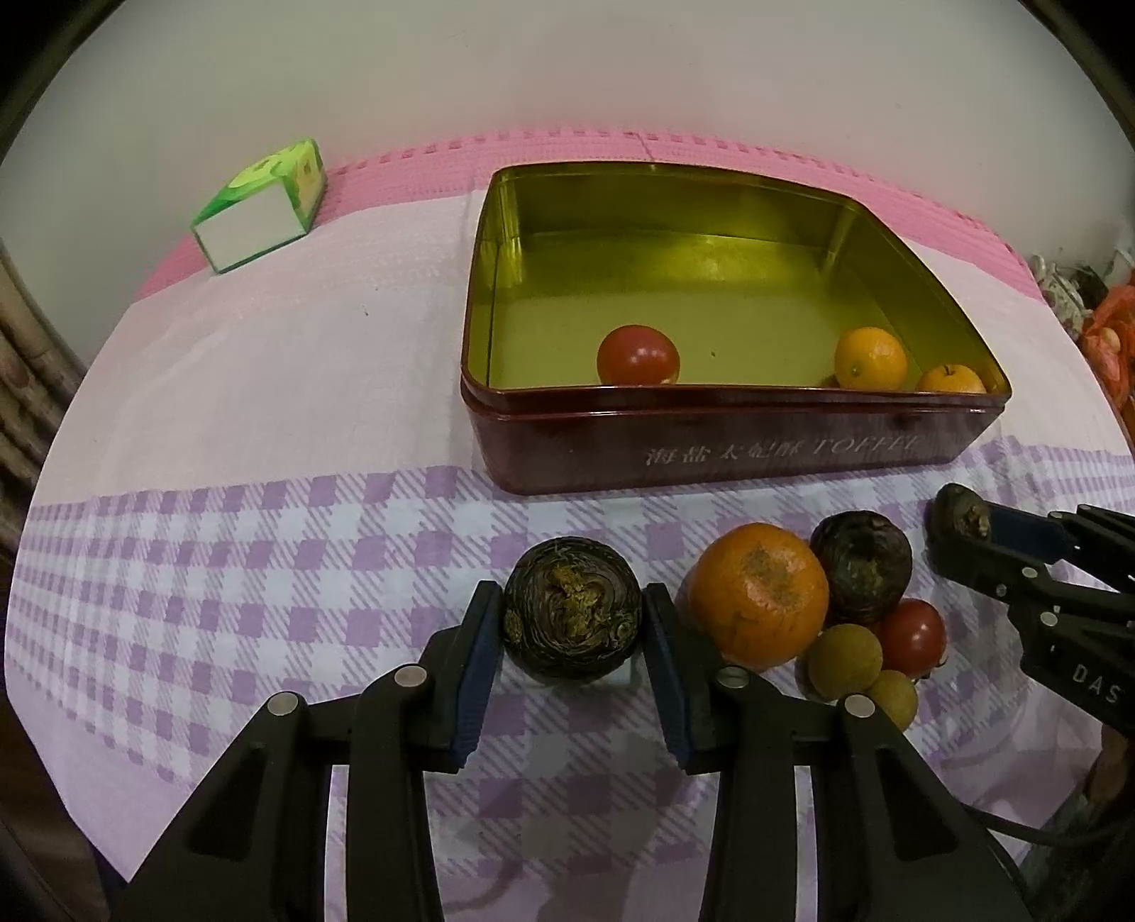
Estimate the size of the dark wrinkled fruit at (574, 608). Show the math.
True size ≈ 3.4 cm
Opposite edges: (505, 607), (639, 610)
Apparent size = √((639 − 505)² + (610 − 607)²) = 134 px
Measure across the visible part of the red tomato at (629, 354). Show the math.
True size ≈ 3.0 cm
Opposite edges: (597, 354), (678, 354)
Apparent size = 678 − 597 = 81 px
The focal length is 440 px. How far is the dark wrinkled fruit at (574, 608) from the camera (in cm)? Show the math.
Distance = focal length × true size ÷ apparent size = 440 × 3.4 ÷ 134 = 11.2 cm
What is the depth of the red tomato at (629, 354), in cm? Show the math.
Distance = focal length × true size ÷ apparent size = 440 × 3.0 ÷ 81 = 16.3 cm
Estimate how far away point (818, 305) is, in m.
0.208
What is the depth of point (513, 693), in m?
0.118
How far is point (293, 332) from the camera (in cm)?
20.2
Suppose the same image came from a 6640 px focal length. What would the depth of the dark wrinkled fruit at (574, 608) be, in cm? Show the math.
Distance = focal length × true size ÷ apparent size = 6640 × 3.4 ÷ 134 = 168.5 cm
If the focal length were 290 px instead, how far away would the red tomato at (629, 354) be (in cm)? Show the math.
Distance = focal length × true size ÷ apparent size = 290 × 3.0 ÷ 81 = 10.7 cm
